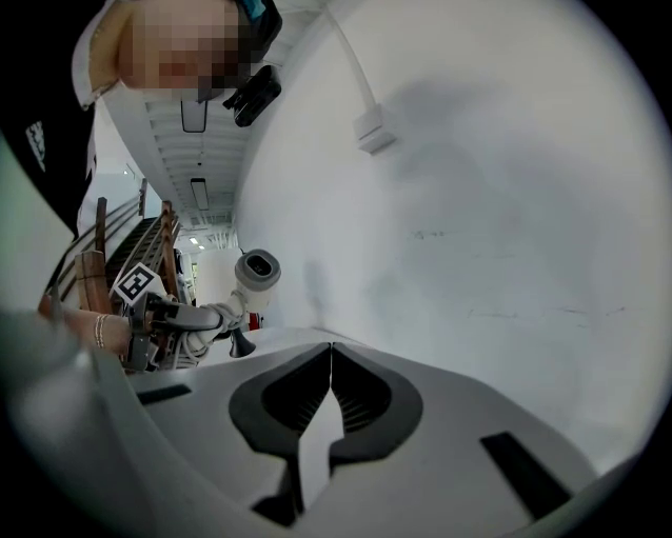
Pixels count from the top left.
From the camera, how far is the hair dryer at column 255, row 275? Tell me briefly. 8.6 inches, roughly.
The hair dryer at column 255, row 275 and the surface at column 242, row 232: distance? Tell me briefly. Around 110.4 inches.
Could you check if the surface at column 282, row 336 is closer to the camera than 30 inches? Yes
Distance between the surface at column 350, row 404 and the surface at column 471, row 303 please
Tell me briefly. My estimate is 10.9 inches.
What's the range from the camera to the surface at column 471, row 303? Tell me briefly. Maybe 9.1 inches.
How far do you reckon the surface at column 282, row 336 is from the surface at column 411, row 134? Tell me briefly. Roughly 30.2 inches in a straight line.
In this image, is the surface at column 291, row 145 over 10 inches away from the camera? Yes
